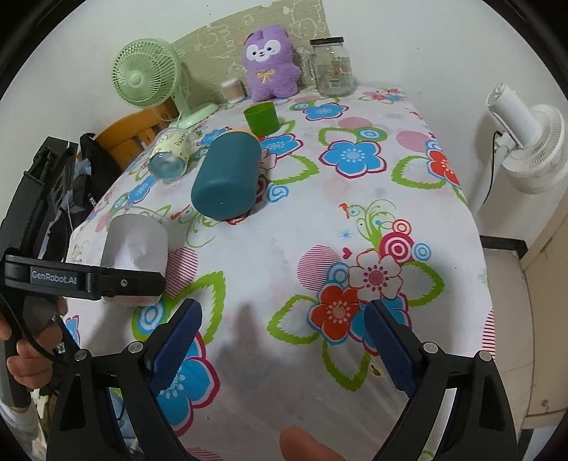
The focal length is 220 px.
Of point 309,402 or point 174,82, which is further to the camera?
point 174,82

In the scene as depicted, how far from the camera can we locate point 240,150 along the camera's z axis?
20.6 cm

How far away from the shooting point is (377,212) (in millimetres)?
179

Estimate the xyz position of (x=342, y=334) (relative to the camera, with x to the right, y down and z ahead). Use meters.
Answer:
(0.039, 0.059, 0.128)

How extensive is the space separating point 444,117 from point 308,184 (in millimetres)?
574

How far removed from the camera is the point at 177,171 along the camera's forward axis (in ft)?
0.998

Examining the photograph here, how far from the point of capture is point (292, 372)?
12.1cm

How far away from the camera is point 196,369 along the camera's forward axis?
0.438 ft

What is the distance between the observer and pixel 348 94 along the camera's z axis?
381mm

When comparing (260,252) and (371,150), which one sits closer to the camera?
(260,252)

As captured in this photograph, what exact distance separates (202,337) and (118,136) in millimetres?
1054

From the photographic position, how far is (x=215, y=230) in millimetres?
216

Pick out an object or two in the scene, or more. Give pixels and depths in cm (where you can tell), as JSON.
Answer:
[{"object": "purple plush", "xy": [272, 67], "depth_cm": 39.4}, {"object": "white fan", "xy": [525, 142]}, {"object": "green cup", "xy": [262, 119], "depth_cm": 30.4}, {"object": "flowered tablecloth", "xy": [355, 213], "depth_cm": 18.4}, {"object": "teal cup", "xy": [227, 177], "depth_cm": 18.0}, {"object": "green fan", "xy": [147, 76], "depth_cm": 34.0}]

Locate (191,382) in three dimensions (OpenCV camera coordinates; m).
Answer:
(-0.067, 0.104, 0.127)

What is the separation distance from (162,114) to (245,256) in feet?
2.434

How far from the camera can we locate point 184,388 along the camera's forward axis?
125 mm

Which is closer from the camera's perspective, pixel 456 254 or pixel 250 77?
pixel 456 254

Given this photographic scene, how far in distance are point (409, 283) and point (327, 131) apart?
0.816 feet
